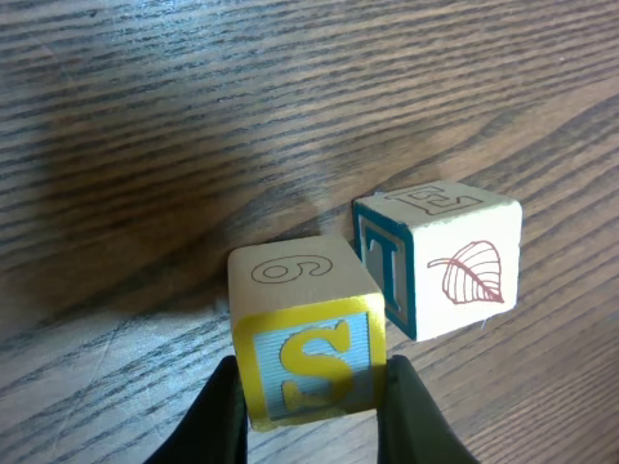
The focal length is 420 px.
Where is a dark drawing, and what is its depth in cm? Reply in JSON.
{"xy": [281, 270], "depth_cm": 9.4}
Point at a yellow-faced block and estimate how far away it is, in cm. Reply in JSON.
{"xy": [303, 291], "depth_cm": 8.3}
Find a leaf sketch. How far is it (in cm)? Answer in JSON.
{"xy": [473, 266], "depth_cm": 9.6}
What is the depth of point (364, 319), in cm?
8.0
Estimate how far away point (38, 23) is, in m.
0.081
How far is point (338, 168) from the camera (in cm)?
11.1
